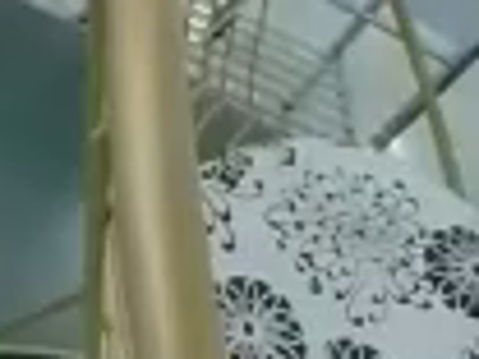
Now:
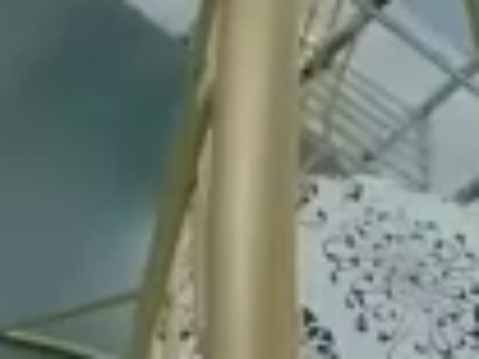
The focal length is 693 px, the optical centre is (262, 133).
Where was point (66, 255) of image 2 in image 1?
[2, 263]
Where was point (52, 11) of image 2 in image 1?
out of view
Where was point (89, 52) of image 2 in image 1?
out of view
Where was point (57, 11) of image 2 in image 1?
out of view
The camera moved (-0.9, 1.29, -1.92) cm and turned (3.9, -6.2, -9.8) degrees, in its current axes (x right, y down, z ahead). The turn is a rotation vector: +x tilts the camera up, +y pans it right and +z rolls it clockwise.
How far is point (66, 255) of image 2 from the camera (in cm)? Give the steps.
Match in image 1: (2, 263)
Lens distortion: too large to triangulate
Depth by eye ≈ 89.7 cm
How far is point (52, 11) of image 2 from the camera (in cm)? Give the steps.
Match in image 1: out of view, so can't triangulate
Depth by eye ≈ 114.9 cm
